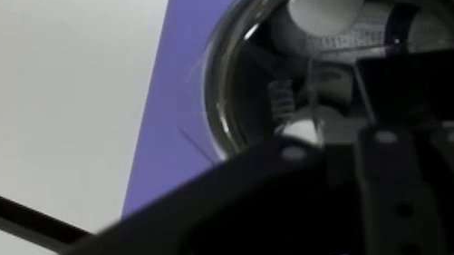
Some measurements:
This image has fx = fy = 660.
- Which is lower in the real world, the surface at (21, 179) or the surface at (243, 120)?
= surface at (21, 179)
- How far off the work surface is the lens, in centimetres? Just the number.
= 26.4
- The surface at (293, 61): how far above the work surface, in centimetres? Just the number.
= 8.2
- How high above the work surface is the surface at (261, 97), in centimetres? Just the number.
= 9.1
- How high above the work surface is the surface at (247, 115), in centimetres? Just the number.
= 9.4
